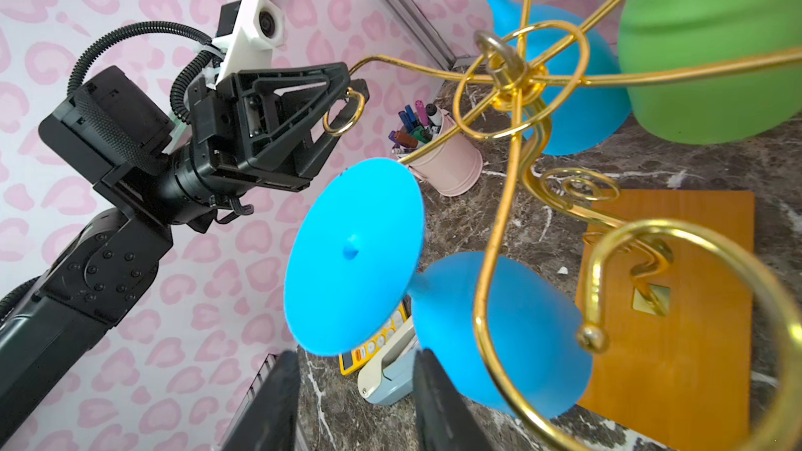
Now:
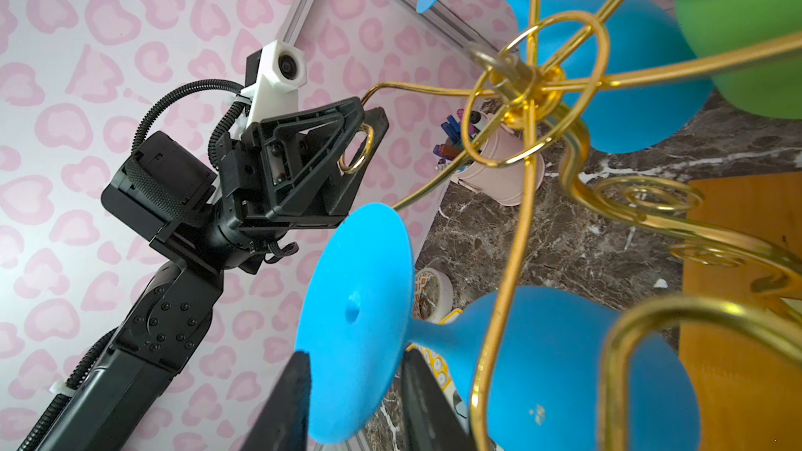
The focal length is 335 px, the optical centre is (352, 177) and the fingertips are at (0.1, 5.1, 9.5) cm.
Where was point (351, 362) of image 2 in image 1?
[347, 296]
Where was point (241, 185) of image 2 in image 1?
[217, 132]
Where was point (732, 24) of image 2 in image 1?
[657, 61]
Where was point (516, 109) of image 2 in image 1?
[504, 95]
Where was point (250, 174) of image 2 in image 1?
[225, 123]
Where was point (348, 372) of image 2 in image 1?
[343, 305]
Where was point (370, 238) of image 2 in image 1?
[376, 186]
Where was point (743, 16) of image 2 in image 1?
[665, 56]
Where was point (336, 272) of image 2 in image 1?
[334, 217]
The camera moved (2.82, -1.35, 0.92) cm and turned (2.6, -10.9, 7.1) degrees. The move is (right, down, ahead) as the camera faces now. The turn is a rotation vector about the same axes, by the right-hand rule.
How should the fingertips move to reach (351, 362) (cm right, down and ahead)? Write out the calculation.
In image 1: (347, 296)
Lens distortion: small
Corrected for the turn = (347, 296) rotated by (-2.6, 10.9, -7.1) degrees = (428, 312)
Parallax in x = 428 - 351 = 77 px
Pixels from centre = 428 - 352 = 76 px
Depth = (focal length * move right - pixels from centre * move ahead) / parallax = (335 * 2.82 - 76 * 0.92) / 77 = (944.7 - 69.92) / 77 = 874.78 / 77 = 11.4 cm
Right of the camera ≈ 0.0 cm
Down from the camera ≈ 5.9 cm
Offset = (right, down, depth) - fingertips = (0.0, 5.9, 11.4) - (0.1, 5.1, 9.5) = (-0.1, 0.8, 1.9) cm
Would the fingertips close on that exact spot? maybe
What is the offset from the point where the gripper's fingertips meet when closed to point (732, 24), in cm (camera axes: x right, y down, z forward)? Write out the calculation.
In image 1: (657, 61)
Lens distortion: small
Corrected for the turn = (657, 61) rotated by (-2.6, 10.9, -7.1) degrees = (770, 5)
Parallax in x = 770 - 732 = 38 px
Pixels from centre = 770 - 352 = 418 px
Depth = (focal length * move right - pixels from centre * move ahead) / parallax = (335 * 2.82 - 418 * 0.92) / 38 = (944.7 - 384.56) / 38 = 560.14 / 38 = 14.7 cm
Right of the camera ≈ 16.8 cm
Down from the camera ≈ -6.3 cm
Offset = (right, down, depth) - fingertips = (16.8, -6.3, 14.7) - (0.1, 5.1, 9.5) = (16.7, -11.4, 5.2) cm
Would the fingertips close on that exact spot? no
